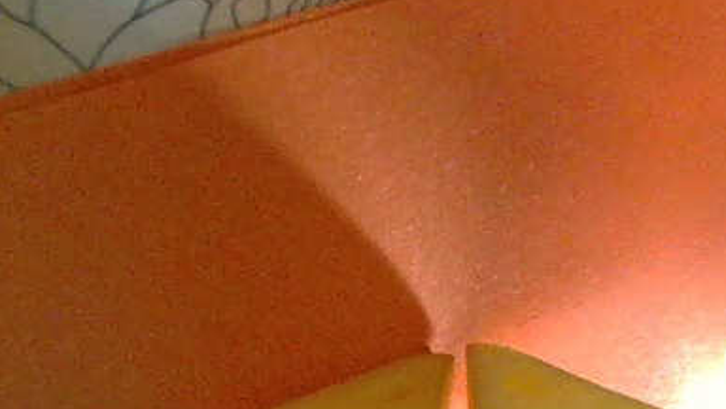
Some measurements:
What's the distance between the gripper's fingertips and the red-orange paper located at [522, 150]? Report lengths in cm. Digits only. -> 3.4
